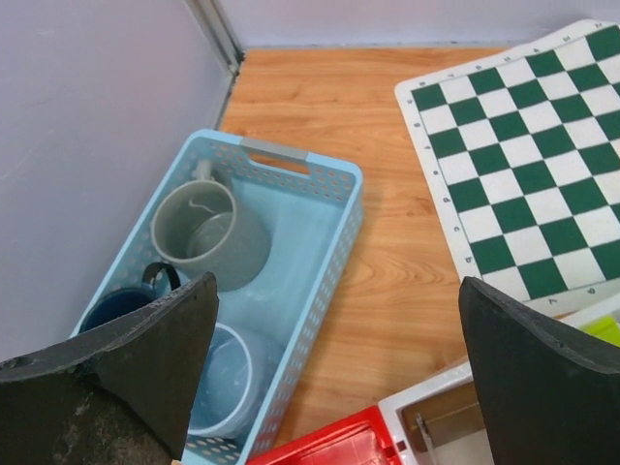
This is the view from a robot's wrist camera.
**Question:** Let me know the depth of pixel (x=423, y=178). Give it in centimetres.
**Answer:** I'd estimate 47.7 cm.

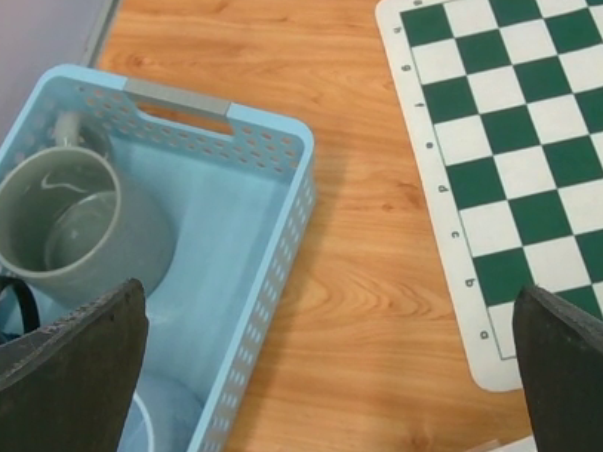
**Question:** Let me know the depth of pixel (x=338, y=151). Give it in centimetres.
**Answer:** I'd estimate 49.8 cm.

